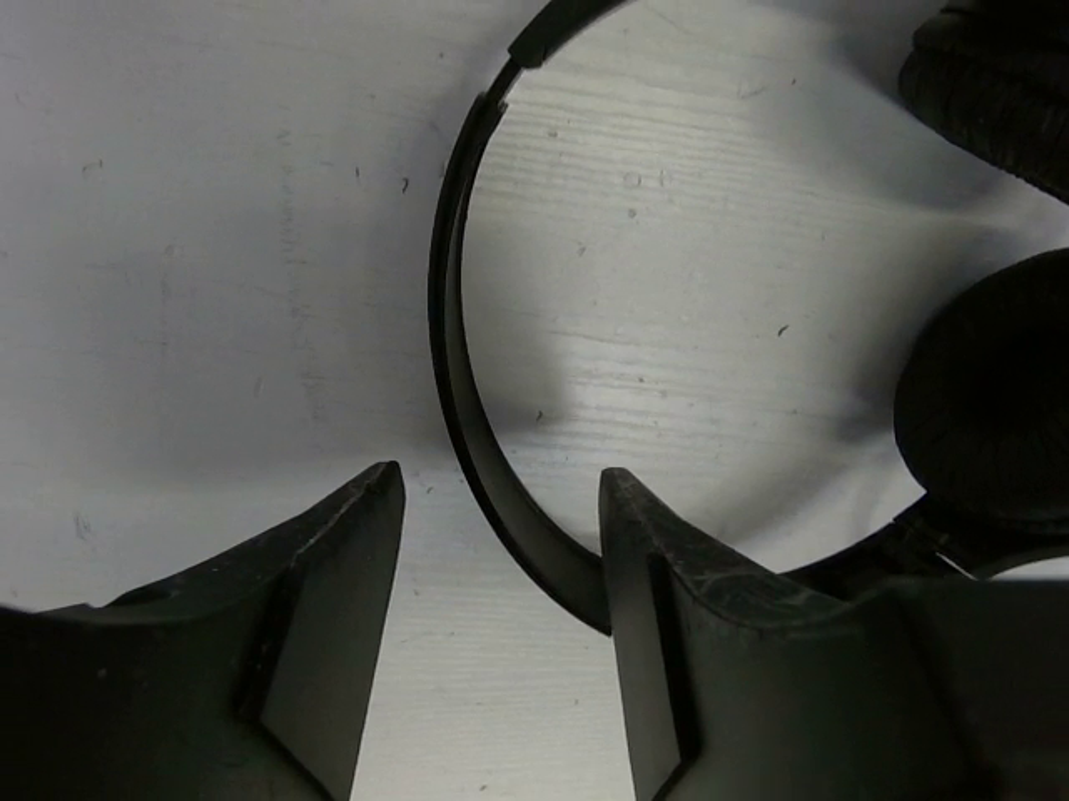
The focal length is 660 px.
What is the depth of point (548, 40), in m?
0.131
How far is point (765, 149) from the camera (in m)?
0.150
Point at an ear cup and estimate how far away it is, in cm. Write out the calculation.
Pixel: (981, 399)
Edge pixels: (981, 281), (981, 514)
Apparent size = 514 - 281 = 233 px
Physical size ≈ 5.8 cm
Depth = focal length × physical size / apparent size = 660 × 5.8 / 233 = 16.4 cm
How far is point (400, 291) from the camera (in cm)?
14.8
